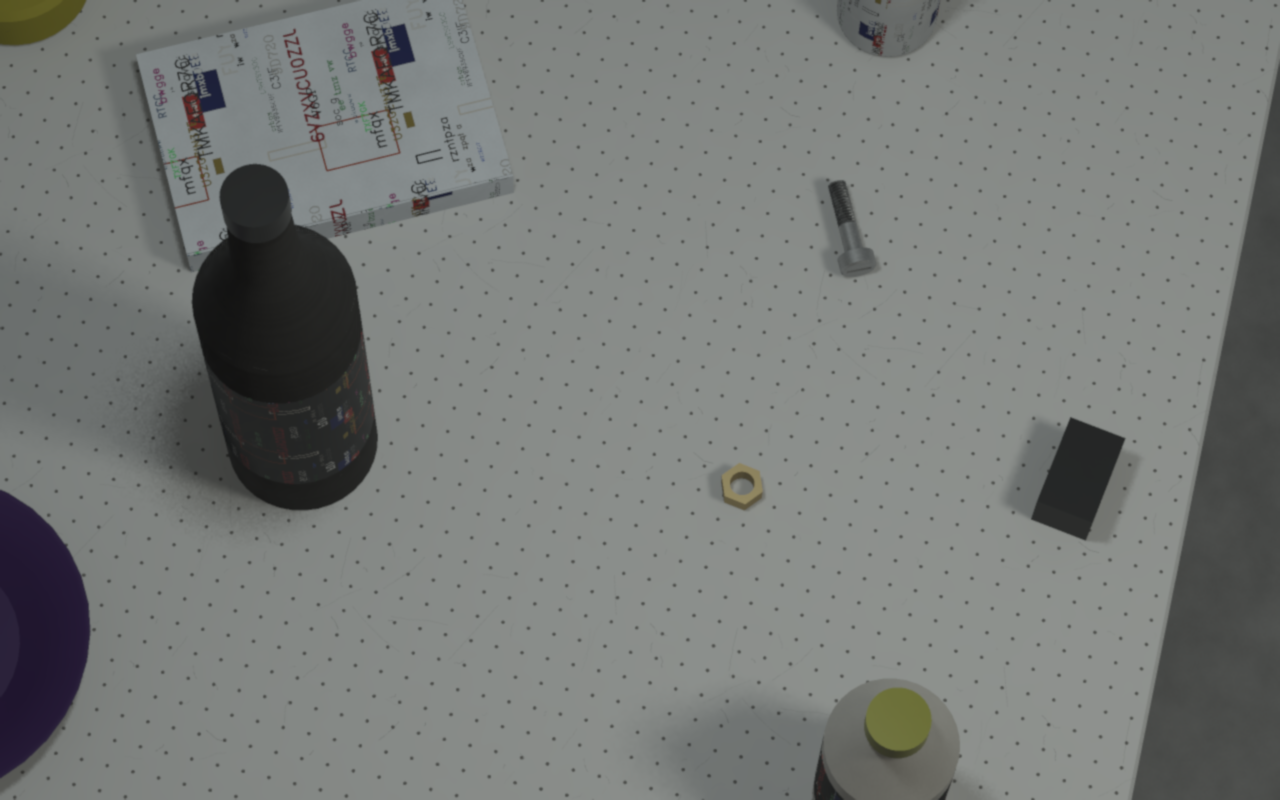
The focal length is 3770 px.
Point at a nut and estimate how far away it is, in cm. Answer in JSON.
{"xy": [741, 474], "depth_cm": 189.3}
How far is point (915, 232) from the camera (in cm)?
194.8
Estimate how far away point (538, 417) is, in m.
1.909
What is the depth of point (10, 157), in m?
1.956
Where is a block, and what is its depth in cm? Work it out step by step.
Location: (1077, 478)
Opposite edges: (1058, 529), (1097, 427)
Size in pixels = √((1097 - 1058)² + (529 - 427)²) = 109 px
Real size ≈ 5.4 cm
Distance from the camera = focal length × real size / size in pixels = 3770 × 5.4 / 109 = 186.8 cm
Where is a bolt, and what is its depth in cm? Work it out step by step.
Location: (849, 234)
Opposite edges: (833, 181), (860, 275)
Size in pixels = √((860 - 833)² + (275 - 181)²) = 98 px
Real size ≈ 5.3 cm
Distance from the camera = focal length × real size / size in pixels = 3770 × 5.3 / 98 = 203.9 cm
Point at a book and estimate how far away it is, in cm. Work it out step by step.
Location: (330, 117)
Opposite edges: (164, 163), (486, 84)
Size in pixels = √((486 - 164)² + (163 - 84)²) = 332 px
Real size ≈ 17.0 cm
Distance from the camera = focal length × real size / size in pixels = 3770 × 17.0 / 332 = 193.0 cm
